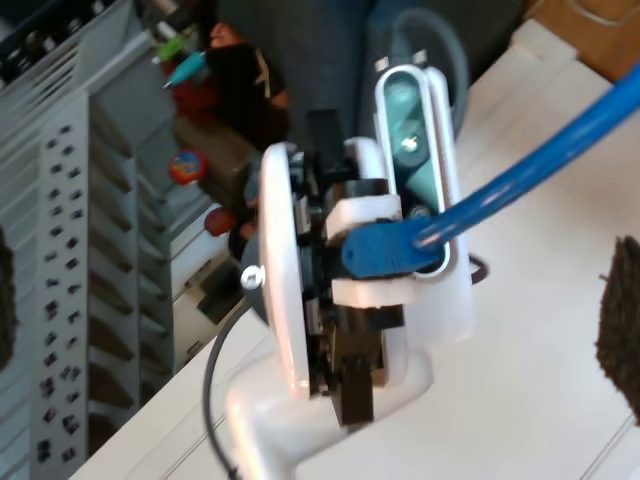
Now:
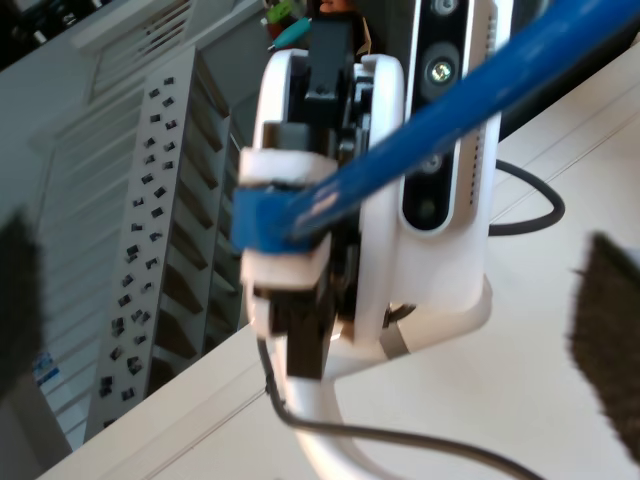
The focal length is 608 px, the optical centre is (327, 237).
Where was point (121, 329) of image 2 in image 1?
[51, 389]
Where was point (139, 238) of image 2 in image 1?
[56, 293]
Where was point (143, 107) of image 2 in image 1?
[41, 159]
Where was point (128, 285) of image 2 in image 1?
[52, 343]
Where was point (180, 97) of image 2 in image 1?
[79, 144]
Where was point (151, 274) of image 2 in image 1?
[75, 328]
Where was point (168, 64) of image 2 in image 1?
[61, 113]
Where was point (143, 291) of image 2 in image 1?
[69, 347]
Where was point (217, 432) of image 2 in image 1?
[170, 475]
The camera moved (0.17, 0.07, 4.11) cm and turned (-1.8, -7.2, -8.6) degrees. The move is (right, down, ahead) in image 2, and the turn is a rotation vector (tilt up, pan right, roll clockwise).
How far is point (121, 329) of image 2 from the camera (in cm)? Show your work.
Same point in image 1: (51, 389)
Lens distortion: small
With the camera's turn undone = (51, 389) rotated by (1.8, 7.2, 8.6) degrees = (123, 327)
Disparity in x = 123 - 121 = 2 px, too small to triangulate
Depth ≈ 283.6 cm
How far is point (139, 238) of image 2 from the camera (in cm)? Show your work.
Same point in image 1: (56, 293)
Lens distortion: small
With the camera's turn undone = (56, 293) rotated by (1.8, 7.2, 8.6) degrees = (140, 238)
Disparity in x = 140 - 139 = 1 px, too small to triangulate
Depth ≈ 311.7 cm
